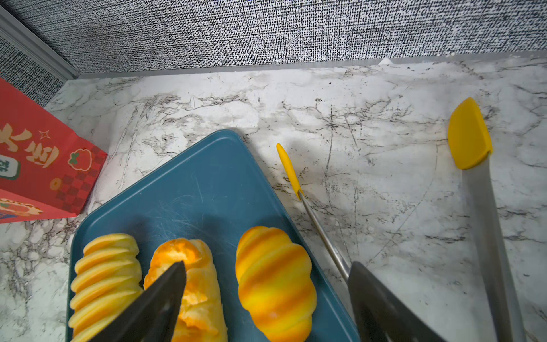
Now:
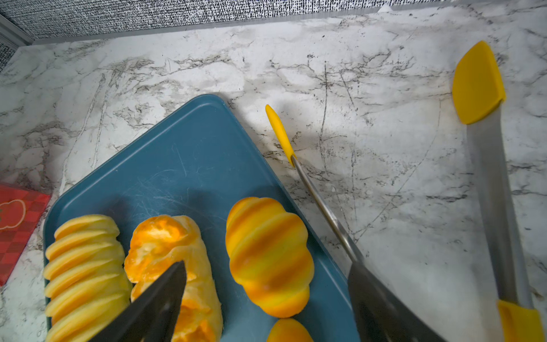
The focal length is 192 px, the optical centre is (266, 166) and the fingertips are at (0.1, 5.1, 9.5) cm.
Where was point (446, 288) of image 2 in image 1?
[447, 329]
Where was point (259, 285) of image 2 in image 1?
[264, 311]
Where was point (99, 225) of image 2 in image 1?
[122, 243]
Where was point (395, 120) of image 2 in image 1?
[395, 162]
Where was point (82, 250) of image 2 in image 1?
[107, 266]
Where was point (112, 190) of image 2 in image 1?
[135, 211]
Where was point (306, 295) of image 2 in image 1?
[308, 326]
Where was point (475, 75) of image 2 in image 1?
[466, 127]
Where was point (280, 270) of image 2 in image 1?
[285, 298]
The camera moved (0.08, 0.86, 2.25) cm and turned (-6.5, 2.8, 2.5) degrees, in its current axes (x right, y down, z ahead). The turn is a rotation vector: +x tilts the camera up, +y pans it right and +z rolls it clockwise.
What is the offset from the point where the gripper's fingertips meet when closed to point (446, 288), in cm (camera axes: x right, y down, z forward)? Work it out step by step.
Match in image 1: (447, 329)
Lens distortion: small
With the camera's turn undone = (447, 329) rotated by (6.5, -2.8, -2.5) degrees = (423, 282)
Disparity in x = 423 − 446 = -23 px
Pixels from centre = 423 − 266 = 157 px
Depth = (focal length × move right − pixels from centre × move ahead) ÷ disparity = (192 × 0.08 − 157 × 2.25) ÷ (-23) = (15.36 − 353.25) ÷ (-23) = -337.89 ÷ (-23) = 14.7 cm
Right of the camera ≈ 13.9 cm
Down from the camera ≈ 8.8 cm
Offset = (right, down, depth) − fingertips = (13.9, 8.8, 14.7) − (0.1, 5.1, 9.5) = (13.8, 3.7, 5.2) cm
If I closed now, would that point be between the fingertips? no
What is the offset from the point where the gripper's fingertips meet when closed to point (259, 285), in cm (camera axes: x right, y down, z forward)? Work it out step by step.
Match in image 1: (264, 311)
Lens distortion: small
With the camera's turn undone = (264, 311) rotated by (6.5, -2.8, -2.5) degrees = (261, 280)
Disparity in y = 280 − 285 = -5 px, too small to triangulate
Depth by eye ≈ 13.3 cm
Right of the camera ≈ -0.5 cm
Down from the camera ≈ 7.7 cm
Offset = (right, down, depth) − fingertips = (-0.5, 7.7, 13.3) − (0.1, 5.1, 9.5) = (-0.6, 2.6, 3.8) cm
If I closed now, would that point be between the fingertips? no
